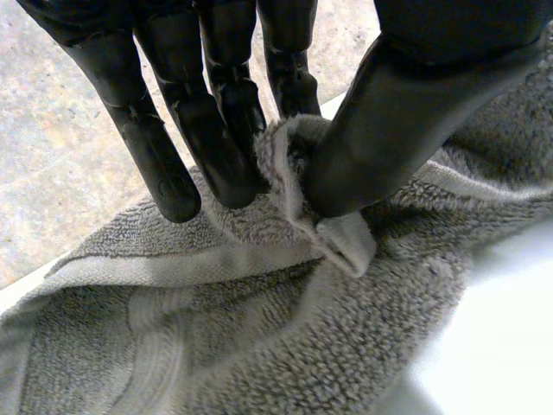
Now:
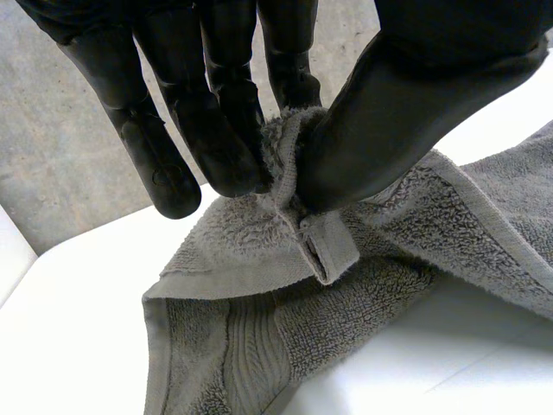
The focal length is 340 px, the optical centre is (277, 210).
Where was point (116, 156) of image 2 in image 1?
[37, 183]
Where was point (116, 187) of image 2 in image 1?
[44, 221]
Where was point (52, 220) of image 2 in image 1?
out of view
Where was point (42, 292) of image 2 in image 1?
out of view
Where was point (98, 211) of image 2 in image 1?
[27, 254]
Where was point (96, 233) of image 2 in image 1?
[25, 282]
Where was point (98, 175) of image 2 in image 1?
[19, 210]
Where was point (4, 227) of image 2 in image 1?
out of view
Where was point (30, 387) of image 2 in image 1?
out of view
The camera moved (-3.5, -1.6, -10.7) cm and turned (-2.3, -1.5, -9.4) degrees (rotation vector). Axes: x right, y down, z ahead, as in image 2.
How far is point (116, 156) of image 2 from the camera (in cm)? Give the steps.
Match in image 1: (37, 183)
Lens distortion: small
With the camera's turn undone = (37, 183) rotated by (2.3, 1.5, 9.4) degrees = (57, 132)
Disparity in x = 57 − 116 = -59 px
Pixels from centre = 57 − 277 = -220 px
Depth = (focal length × move right − pixels from centre × move ahead) ÷ disparity = (340 × (-3.5) − (-220) × (-10.7)) ÷ (-59) = (-1190 − 2354) ÷ (-59) = -3544 ÷ (-59) = 60.1 cm
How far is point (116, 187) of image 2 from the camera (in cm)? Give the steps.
Match in image 1: (44, 221)
Lens distortion: small
With the camera's turn undone = (44, 221) rotated by (2.3, 1.5, 9.4) degrees = (59, 170)
Disparity in x = 59 − 116 = -57 px
Pixels from centre = 59 − 277 = -218 px
Depth = (focal length × move right − pixels from centre × move ahead) ÷ disparity = (340 × (-3.5) − (-218) × (-10.7)) ÷ (-57) = (-1190 − 2332.6) ÷ (-57) = -3522.6 ÷ (-57) = 61.8 cm
